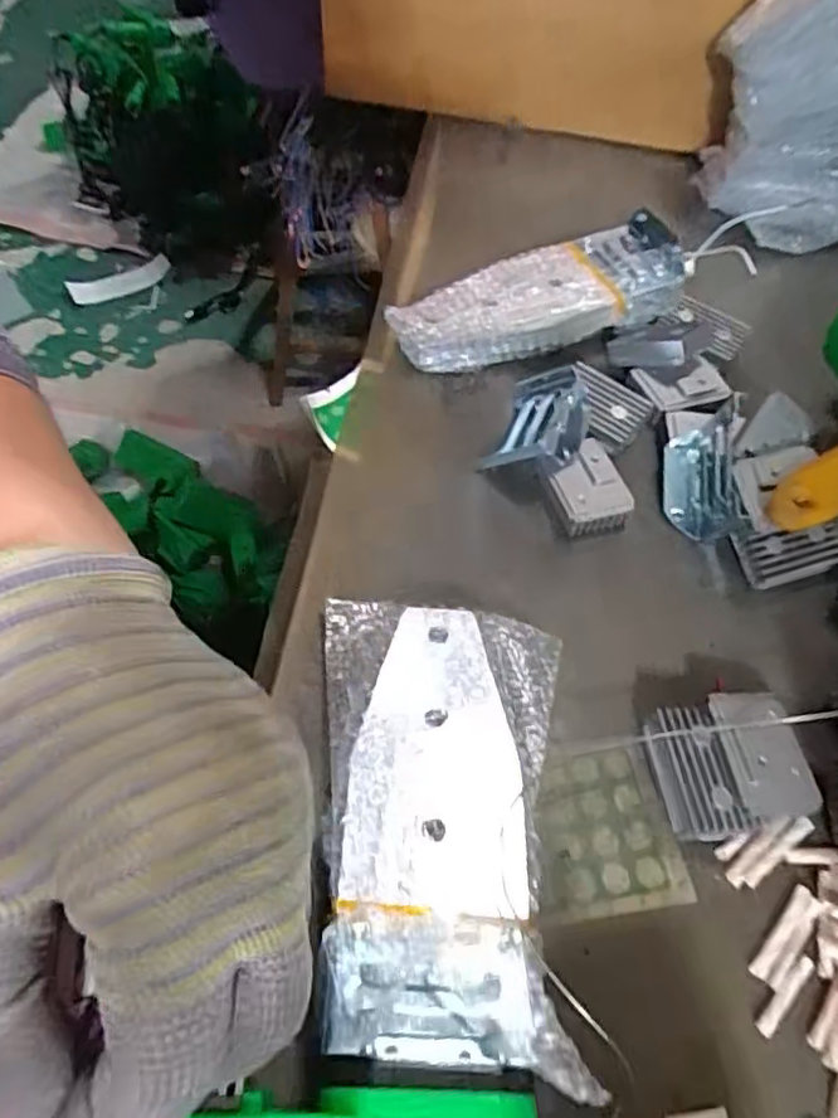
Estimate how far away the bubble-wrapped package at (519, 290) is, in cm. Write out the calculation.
Edges: (398, 346), (687, 256)
Physical size: about 16.6 cm
Size in pixels = sqrt((687 - 398)^2 + (346 - 256)^2) = 303 px
Focal length: about 730 px
Distance from the camera = focal length * physical size / size in pixels = 730 * 16.6 / 303 = 40.0 cm
